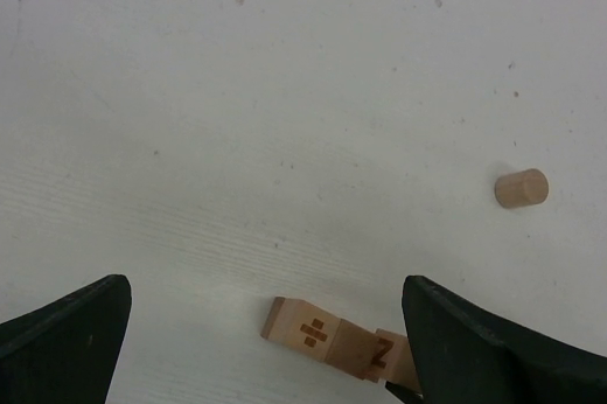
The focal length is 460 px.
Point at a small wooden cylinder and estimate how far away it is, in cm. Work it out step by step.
Position in the image: (521, 187)
Opposite edges: (517, 172), (525, 205)
Size in the image = sqrt((525 - 517)^2 + (205 - 172)^2) = 34 px
True size ≈ 2.8 cm
Distance from the camera = focal length * true size / size in the image = 460 * 2.8 / 34 = 37.9 cm
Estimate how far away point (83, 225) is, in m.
0.278
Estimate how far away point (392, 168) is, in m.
0.362
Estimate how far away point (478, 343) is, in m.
0.093
